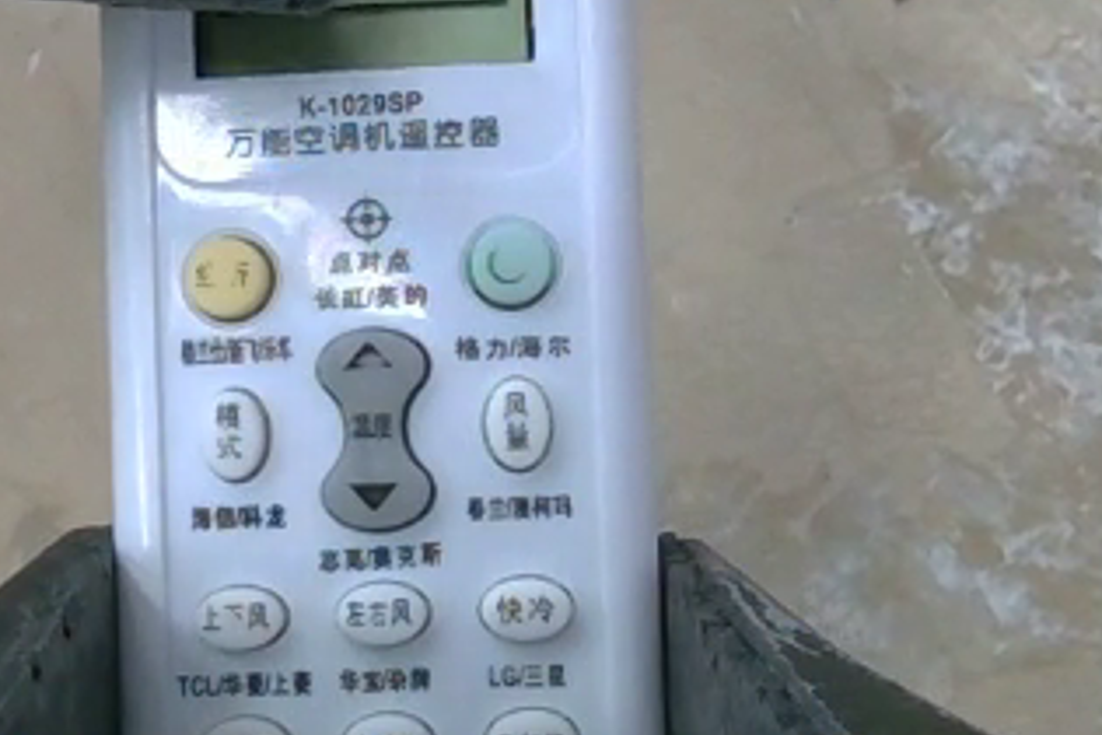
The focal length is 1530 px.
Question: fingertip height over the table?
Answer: 14.1cm

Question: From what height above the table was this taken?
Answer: 27.1cm

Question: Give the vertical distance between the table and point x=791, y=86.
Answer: 0.0cm

